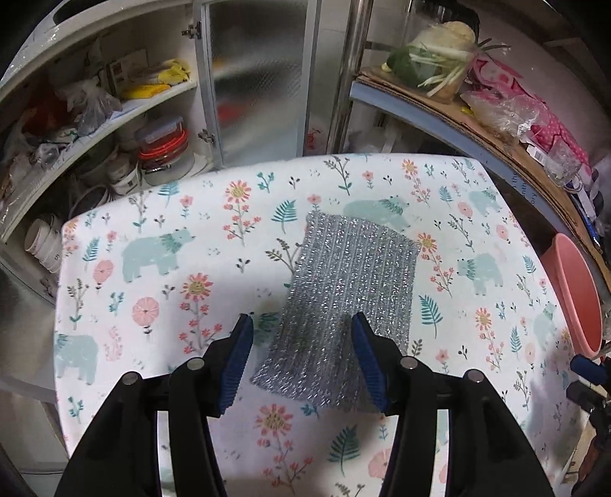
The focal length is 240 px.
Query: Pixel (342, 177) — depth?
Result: Pixel (342, 177) sits about 19.8 centimeters away.
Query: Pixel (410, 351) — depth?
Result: Pixel (410, 351) sits about 13.3 centimeters away.
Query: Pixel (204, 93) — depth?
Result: Pixel (204, 93) sits about 54.8 centimeters away.
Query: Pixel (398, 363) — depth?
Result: Pixel (398, 363) sits about 7.6 centimeters away.
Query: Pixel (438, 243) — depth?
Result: Pixel (438, 243) sits about 18.0 centimeters away.
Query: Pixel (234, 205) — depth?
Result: Pixel (234, 205) sits about 17.5 centimeters away.
